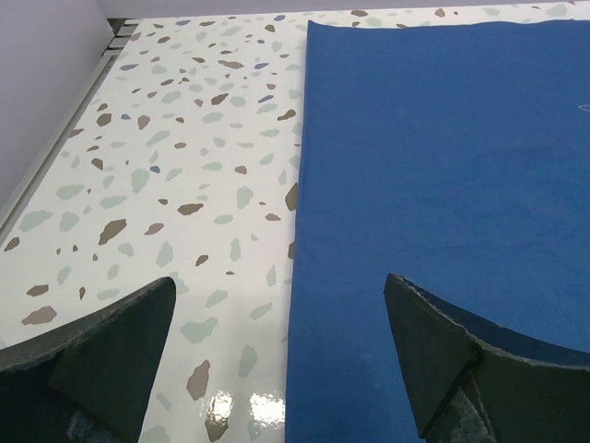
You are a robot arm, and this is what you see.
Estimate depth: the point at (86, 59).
432 mm, roughly.
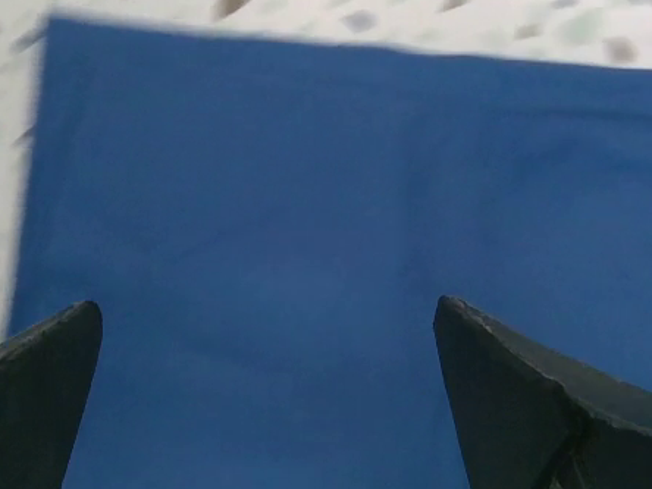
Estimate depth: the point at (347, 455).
297 mm, roughly.
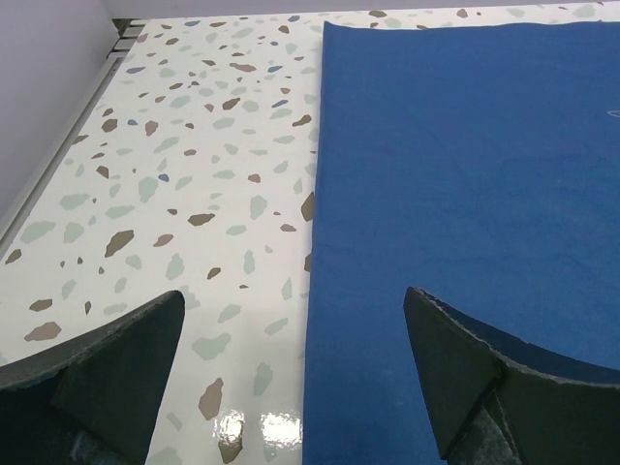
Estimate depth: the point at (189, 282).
240 mm, roughly.
